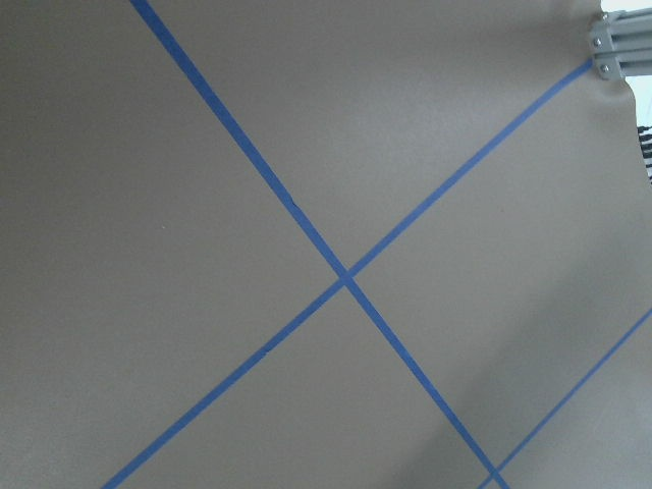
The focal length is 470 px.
(1) depth of pixel <185, 253>
Solution: 0.393 m.
(2) Say how far pixel <419, 426> is from pixel <494, 248>.
Solution: 0.230 m.
(3) Range to pixel <181, 193>?
Solution: 0.379 m.
(4) In this image, is pixel <210, 116> over 0.5 m away from the camera? Write 1 for yes and 0 for no.
Solution: 0
(5) In this picture, how far from the camera is pixel <55, 372>?
Solution: 0.375 m.
